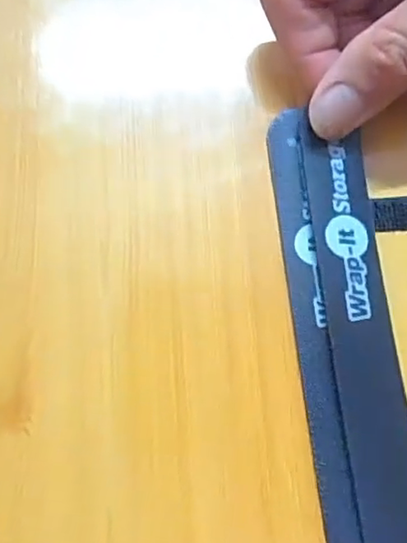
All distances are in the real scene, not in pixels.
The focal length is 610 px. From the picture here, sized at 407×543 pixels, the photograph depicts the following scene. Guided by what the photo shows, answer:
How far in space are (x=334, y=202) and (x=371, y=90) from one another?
0.034 m

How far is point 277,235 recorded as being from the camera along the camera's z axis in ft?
0.613

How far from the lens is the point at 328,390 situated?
0.574 feet

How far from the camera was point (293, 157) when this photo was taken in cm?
18.9

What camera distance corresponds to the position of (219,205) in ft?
0.626

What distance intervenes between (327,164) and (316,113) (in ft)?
0.055

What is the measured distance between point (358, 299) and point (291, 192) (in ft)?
0.126

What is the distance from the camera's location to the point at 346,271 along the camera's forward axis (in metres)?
0.178

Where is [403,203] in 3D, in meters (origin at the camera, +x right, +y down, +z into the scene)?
(0.062, -0.022, 0.191)

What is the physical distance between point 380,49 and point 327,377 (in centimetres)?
9.2

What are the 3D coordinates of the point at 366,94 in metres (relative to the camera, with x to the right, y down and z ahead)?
(0.047, -0.051, 0.172)

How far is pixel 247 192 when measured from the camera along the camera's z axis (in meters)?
0.190

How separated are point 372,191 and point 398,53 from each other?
0.045m

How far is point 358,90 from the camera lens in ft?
0.564

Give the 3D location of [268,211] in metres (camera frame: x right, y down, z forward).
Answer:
(0.020, -0.019, 0.189)

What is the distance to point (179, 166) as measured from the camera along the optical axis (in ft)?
0.636

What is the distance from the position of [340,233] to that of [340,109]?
0.036m

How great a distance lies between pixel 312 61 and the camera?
0.181m
